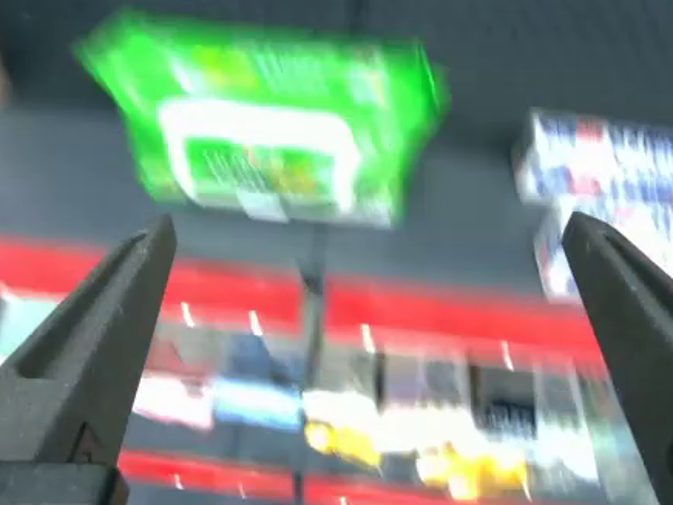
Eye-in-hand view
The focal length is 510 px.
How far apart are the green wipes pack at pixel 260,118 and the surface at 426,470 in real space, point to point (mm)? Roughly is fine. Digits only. 518
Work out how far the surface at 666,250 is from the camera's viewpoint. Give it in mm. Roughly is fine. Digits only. 298
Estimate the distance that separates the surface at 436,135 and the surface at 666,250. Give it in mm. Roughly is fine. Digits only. 195
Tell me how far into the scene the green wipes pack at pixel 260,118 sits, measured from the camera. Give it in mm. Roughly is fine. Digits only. 287
